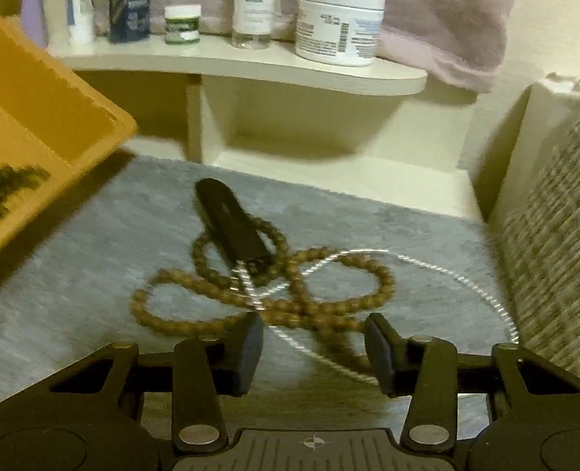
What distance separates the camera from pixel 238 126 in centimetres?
38.5

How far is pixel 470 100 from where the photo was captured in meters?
0.32

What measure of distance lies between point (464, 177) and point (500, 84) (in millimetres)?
105

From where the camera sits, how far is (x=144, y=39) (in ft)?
1.03

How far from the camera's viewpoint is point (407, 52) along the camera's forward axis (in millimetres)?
287

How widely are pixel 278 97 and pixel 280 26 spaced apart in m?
0.08

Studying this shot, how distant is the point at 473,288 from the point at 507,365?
6.74 inches

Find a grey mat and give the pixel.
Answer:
[105,243]

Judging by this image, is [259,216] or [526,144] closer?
[259,216]

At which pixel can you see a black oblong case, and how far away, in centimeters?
(231, 227), 23.3 centimeters

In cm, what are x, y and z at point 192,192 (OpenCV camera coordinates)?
(-7.4, -3.3, 29.1)

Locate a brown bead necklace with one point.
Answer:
(297,283)

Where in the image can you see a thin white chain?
(461,280)

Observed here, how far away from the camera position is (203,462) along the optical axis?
51mm

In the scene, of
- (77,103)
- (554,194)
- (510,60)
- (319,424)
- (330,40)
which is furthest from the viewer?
(510,60)

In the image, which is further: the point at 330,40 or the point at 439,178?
the point at 439,178

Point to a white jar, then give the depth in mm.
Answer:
(341,23), 242 mm

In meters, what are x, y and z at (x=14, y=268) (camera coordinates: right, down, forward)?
(-0.182, 0.023, 0.211)

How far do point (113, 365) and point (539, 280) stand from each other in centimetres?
22.1

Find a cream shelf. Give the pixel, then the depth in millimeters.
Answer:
(236,67), 259 millimeters

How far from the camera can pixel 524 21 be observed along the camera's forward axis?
0.28 metres

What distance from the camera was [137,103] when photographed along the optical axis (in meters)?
0.38

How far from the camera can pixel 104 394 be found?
0.07 metres
